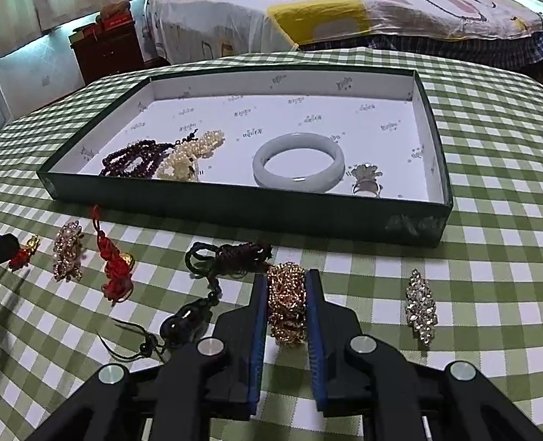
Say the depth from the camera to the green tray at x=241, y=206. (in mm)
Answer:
About 194 mm.
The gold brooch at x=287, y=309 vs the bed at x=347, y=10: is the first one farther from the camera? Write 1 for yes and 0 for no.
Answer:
0
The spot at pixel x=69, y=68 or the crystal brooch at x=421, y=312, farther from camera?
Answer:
Farther: the spot at pixel x=69, y=68
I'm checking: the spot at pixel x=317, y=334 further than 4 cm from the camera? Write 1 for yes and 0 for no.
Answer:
1
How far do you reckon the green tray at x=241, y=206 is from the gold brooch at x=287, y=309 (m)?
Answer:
That's roughly 0.094 m.
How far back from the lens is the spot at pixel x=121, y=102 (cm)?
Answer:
Roughly 34.2 cm from the viewpoint.
